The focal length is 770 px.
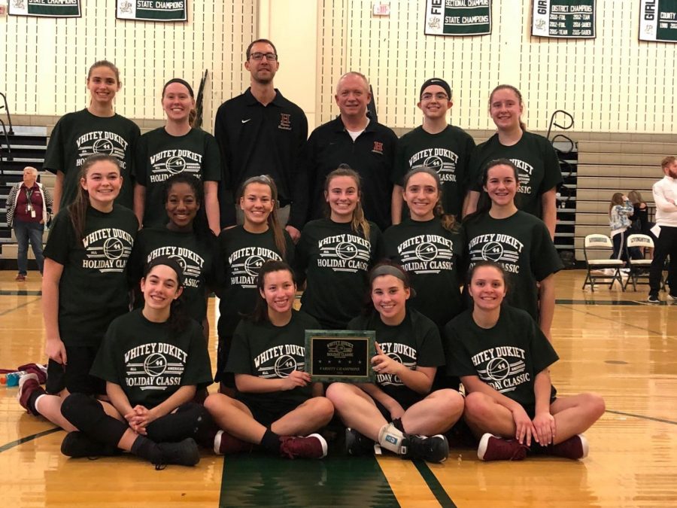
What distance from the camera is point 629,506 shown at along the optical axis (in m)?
2.73

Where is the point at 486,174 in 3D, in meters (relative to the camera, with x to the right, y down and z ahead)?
(0.72, -0.39, 3.73)

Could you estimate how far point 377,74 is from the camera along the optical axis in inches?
527

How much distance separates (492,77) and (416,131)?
9988 millimetres

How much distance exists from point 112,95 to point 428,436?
93.8 inches

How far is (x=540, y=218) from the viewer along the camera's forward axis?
4.13 m

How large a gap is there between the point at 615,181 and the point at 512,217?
453 inches

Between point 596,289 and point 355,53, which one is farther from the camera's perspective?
point 355,53

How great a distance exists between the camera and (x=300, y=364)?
3457 millimetres

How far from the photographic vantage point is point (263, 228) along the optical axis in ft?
12.5

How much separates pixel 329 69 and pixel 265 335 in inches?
372

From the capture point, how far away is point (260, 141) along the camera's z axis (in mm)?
4375

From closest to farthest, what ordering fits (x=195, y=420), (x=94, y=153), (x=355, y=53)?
(x=195, y=420) → (x=94, y=153) → (x=355, y=53)

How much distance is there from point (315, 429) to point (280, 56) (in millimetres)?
8311

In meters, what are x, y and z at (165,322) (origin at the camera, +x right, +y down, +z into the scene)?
(-0.77, 0.30, 3.43)

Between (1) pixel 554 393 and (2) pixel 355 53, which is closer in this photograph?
(1) pixel 554 393

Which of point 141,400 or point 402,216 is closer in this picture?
point 141,400

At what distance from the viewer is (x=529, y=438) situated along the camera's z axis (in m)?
3.26

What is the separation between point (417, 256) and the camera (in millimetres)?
3736

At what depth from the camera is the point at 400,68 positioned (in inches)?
529

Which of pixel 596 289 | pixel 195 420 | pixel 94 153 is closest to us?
pixel 195 420

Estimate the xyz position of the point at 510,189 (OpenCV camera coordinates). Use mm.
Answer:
(820, -309, 3672)

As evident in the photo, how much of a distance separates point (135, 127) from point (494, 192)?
1.94 metres
